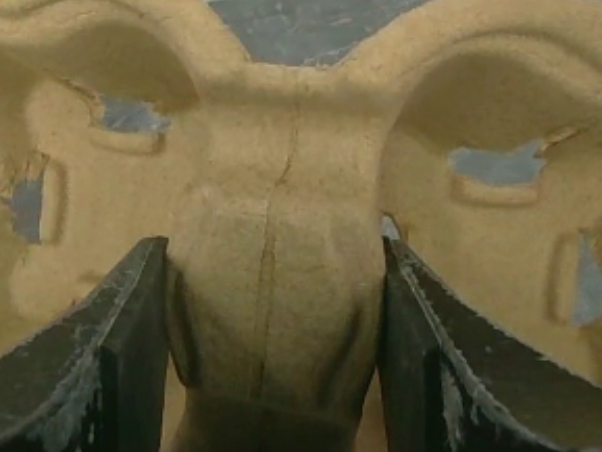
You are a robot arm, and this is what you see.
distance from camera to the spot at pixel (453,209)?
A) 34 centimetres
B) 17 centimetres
B
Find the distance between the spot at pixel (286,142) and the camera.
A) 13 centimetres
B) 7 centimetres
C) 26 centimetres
A
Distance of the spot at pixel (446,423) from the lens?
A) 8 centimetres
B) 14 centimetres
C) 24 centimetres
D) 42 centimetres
A
